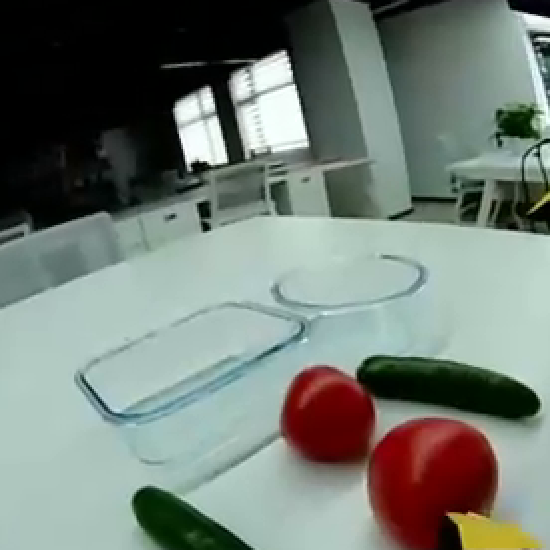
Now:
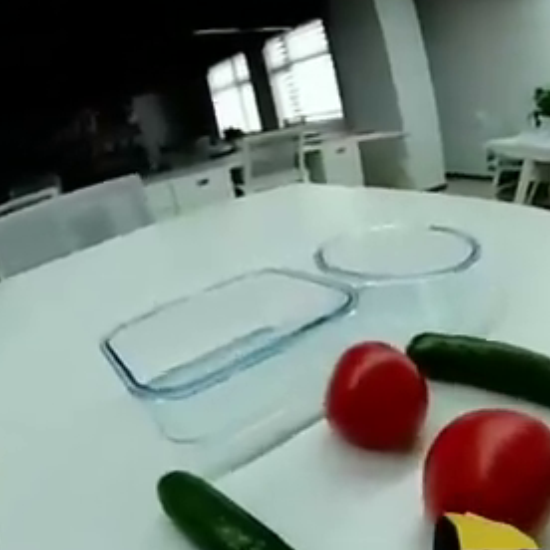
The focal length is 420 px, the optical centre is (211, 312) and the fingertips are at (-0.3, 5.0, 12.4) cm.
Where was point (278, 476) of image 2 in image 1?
[242, 489]
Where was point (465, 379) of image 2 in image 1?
[411, 395]
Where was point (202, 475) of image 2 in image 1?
[172, 490]
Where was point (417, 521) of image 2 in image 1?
[367, 522]
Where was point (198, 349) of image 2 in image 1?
[167, 379]
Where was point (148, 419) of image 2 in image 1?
[121, 443]
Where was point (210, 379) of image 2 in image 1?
[177, 404]
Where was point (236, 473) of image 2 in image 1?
[203, 487]
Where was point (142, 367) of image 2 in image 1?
[115, 397]
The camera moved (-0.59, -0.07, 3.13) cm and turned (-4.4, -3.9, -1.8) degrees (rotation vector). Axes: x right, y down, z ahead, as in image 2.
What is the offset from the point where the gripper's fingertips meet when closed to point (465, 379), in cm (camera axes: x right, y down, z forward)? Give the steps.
Match in image 1: (411, 395)
Lens distortion: too large to triangulate
Estimated depth ≈ 26.4 cm
Right of the camera ≈ 18.5 cm
Down from the camera ≈ 4.9 cm
From the fingertips = (right, down, depth) - fingertips = (18.5, 4.9, 26.4) - (-0.3, 5.0, 12.4) = (18.8, -0.1, 14.0) cm
Would the fingertips close on that exact spot? no
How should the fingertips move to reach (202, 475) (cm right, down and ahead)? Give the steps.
Match in image 1: (172, 490)
Lens distortion: too large to triangulate
Estimated depth ≈ 26.3 cm
Right of the camera ≈ -0.6 cm
Down from the camera ≈ 10.7 cm
From the fingertips = (right, down, depth) - fingertips = (-0.6, 10.7, 26.3) - (-0.3, 5.0, 12.4) = (-0.3, 5.7, 13.9) cm
Would the fingertips close on that exact spot? no
